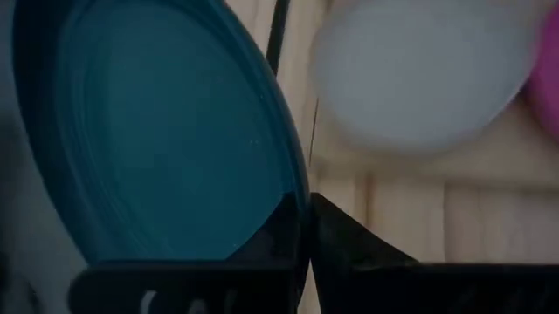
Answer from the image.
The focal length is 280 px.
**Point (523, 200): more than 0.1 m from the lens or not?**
yep

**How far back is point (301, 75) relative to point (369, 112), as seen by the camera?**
Looks like 0.092 m.

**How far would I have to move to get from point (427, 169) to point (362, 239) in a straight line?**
The distance is about 0.250 m.

